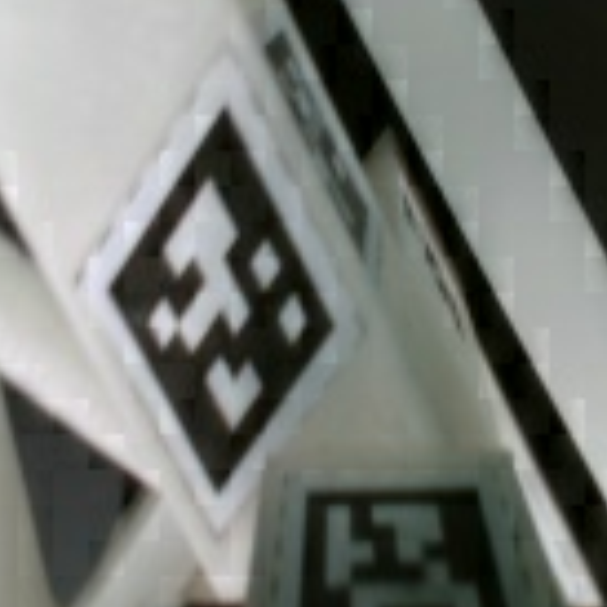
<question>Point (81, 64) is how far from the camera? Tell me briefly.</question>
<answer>Roughly 3.2 inches.</answer>
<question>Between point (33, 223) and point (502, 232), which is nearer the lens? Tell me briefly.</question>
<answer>point (33, 223)</answer>
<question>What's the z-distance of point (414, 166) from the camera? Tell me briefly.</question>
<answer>Depth: 6.5 inches.</answer>
